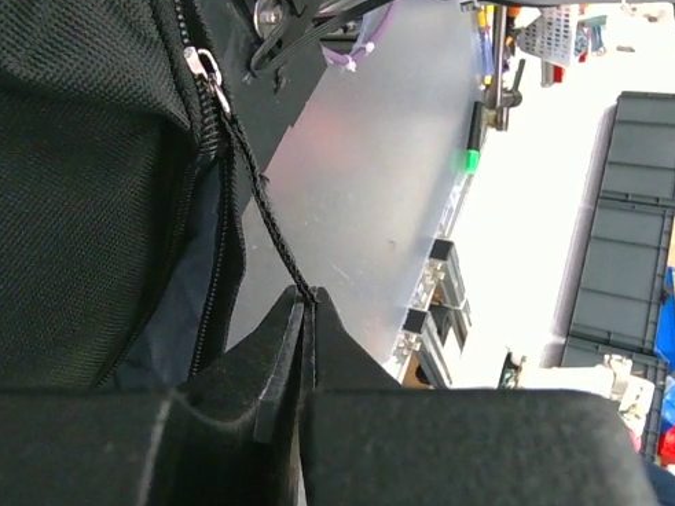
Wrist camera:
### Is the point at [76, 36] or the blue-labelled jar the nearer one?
This photo doesn't show any blue-labelled jar.

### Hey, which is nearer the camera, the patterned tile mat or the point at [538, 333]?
No patterned tile mat in view, so I can't say.

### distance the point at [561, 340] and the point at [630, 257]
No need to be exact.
I get 448 mm.

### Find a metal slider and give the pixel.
[201, 63]

